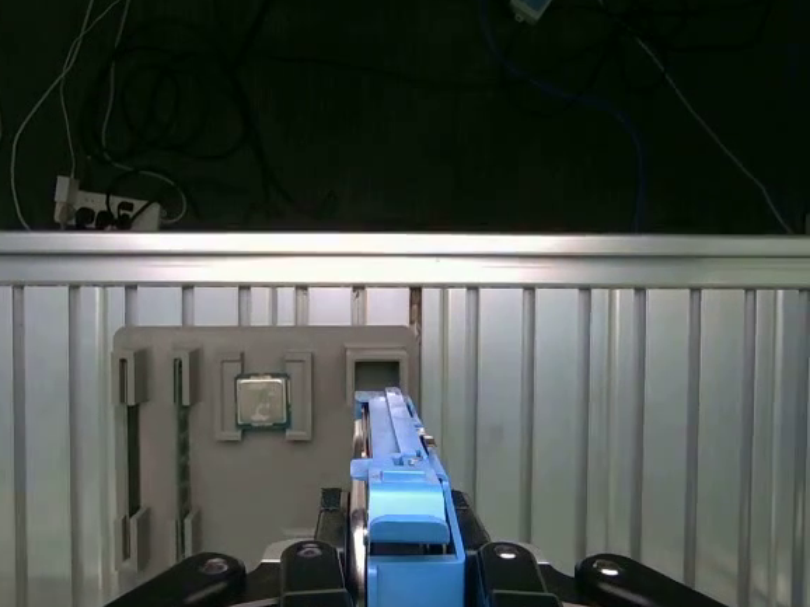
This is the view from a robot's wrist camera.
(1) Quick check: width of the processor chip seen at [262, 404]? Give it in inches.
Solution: 1.3
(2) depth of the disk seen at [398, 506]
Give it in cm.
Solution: 12.3
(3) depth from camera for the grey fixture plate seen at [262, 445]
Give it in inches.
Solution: 14.9
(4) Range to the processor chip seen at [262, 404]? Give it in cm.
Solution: 36.7
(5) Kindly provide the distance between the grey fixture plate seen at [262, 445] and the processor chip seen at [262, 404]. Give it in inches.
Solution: 1.3
